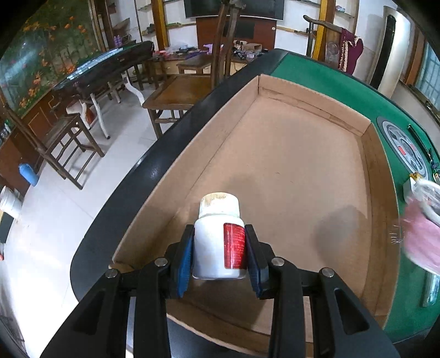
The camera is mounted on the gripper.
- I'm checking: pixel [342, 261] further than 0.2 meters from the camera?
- no
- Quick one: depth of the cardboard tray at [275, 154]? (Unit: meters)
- Roughly 0.177 meters.
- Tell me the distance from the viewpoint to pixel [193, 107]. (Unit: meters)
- It's about 0.236 meters away.
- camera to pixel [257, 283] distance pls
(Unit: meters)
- The depth is 0.064 meters.
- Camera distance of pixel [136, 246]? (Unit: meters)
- It's about 0.105 meters away.
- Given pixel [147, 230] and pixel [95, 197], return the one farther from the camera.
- The more distant is pixel [95, 197].
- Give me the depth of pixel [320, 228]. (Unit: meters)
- Its depth is about 0.131 meters.
